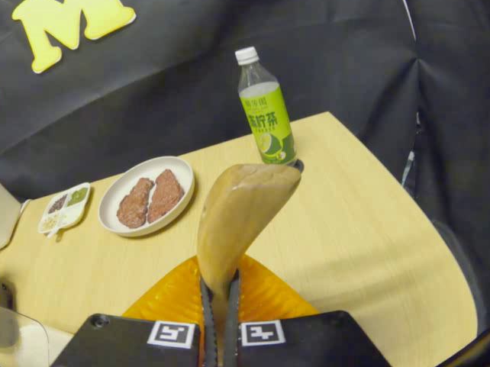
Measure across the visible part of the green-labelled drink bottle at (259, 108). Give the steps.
Actual size ~ 5.5 cm
Opposite edges: (245, 113), (283, 100)
Size in the image = sqrt((283 - 245)**2 + (113 - 100)**2) = 40 px
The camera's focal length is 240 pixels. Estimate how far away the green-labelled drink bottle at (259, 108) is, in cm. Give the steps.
Depth = focal length * actual size / size in the image = 240 * 5.5 / 40 = 33.0 cm
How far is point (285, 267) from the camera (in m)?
0.24
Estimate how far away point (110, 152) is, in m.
0.66
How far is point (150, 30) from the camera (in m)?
0.49
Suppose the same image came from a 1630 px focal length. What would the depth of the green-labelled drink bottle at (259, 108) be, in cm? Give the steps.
Depth = focal length * actual size / size in the image = 1630 * 5.5 / 40 = 224.1 cm
